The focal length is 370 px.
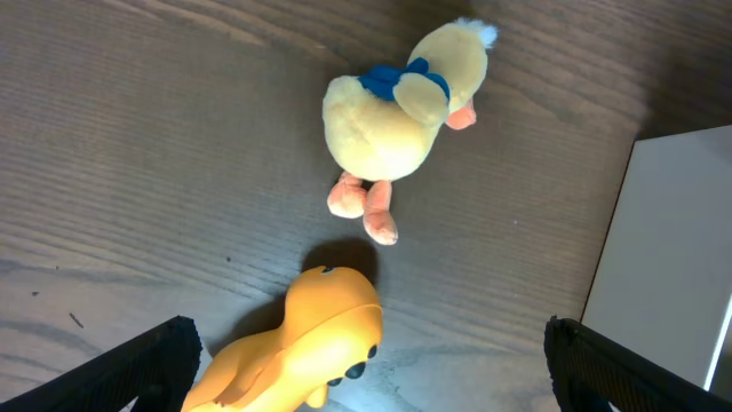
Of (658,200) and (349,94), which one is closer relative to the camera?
(349,94)

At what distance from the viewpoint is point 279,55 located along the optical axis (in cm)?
26.3

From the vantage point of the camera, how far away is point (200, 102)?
0.261 m

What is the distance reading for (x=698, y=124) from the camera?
0.285m

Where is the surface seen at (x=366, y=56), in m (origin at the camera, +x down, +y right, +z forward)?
(-0.108, -0.002, 0.267)

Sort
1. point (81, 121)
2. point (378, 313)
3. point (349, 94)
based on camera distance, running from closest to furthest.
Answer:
point (349, 94)
point (378, 313)
point (81, 121)

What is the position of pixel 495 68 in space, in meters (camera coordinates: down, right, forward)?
(-0.102, 0.094, 0.274)

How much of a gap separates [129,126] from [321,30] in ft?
0.497

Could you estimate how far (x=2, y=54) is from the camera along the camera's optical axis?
0.252 meters

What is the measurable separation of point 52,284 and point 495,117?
0.341 metres

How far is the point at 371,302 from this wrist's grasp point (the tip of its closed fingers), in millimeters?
130

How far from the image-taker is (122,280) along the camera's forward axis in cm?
26.3

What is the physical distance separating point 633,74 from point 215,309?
0.358 metres

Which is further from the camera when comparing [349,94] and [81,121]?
[81,121]

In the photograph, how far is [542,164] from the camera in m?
0.279

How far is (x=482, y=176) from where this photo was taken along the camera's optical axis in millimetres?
277

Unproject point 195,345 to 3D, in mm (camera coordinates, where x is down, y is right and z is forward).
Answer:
(36, -46, 97)

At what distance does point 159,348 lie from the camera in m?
0.081

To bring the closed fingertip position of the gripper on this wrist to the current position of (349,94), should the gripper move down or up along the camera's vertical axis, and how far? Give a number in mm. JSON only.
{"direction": "up", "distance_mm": 95}

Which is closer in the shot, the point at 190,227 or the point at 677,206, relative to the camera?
the point at 677,206

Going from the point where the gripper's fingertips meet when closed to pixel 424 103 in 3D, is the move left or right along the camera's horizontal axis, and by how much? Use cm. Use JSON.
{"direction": "right", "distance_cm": 3.0}

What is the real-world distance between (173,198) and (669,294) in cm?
31.6

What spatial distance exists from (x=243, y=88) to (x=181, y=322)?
0.687 ft

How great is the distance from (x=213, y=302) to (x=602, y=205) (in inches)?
11.84

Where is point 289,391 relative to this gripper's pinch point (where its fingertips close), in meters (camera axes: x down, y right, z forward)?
(0.072, -0.044, 0.115)

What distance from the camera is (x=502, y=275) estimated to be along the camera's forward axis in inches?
11.06

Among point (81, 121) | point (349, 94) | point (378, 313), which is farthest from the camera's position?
point (81, 121)
